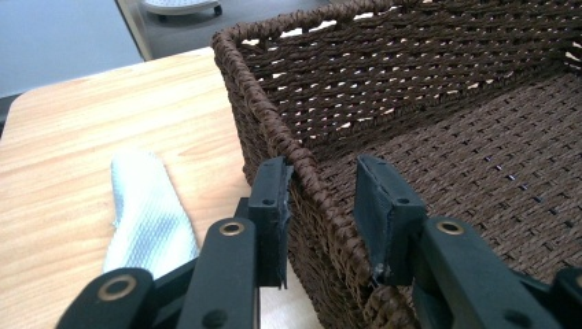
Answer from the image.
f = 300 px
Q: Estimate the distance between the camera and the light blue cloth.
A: I'd estimate 19.3 cm.
